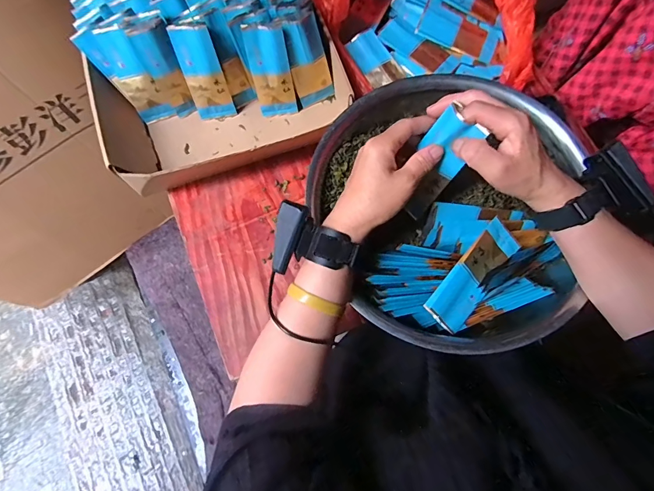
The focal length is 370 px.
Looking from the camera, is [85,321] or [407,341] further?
[85,321]

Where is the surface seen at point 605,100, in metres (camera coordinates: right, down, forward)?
(0.440, -0.229, 0.565)

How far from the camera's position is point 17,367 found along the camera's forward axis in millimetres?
1143

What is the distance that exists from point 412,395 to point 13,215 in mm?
859

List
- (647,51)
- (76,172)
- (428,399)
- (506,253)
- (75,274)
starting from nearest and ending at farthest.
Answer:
(428,399)
(506,253)
(647,51)
(76,172)
(75,274)

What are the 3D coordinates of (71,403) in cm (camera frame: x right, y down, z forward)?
(-68.0, 42.0, 101.7)

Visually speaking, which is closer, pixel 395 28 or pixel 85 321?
pixel 395 28

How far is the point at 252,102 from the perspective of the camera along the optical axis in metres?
0.573

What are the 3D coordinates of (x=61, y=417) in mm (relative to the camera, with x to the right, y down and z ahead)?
(-695, 450, 1002)

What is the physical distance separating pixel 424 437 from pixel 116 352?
1.031 m

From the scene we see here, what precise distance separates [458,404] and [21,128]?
0.816 m

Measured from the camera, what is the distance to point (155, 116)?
57.1 centimetres

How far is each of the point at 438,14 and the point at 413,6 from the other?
0.040 metres

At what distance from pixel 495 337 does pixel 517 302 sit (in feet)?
0.180

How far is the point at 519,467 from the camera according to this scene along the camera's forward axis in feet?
0.842

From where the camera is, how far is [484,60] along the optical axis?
568 millimetres

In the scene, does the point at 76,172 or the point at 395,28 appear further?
the point at 76,172

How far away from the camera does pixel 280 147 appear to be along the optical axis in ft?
1.643

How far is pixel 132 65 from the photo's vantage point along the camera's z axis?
515 mm

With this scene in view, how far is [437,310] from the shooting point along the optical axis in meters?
0.386

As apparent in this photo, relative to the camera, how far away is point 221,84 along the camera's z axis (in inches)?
20.99

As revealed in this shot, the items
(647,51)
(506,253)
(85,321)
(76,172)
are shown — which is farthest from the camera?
(85,321)

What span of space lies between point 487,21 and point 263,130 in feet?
1.309
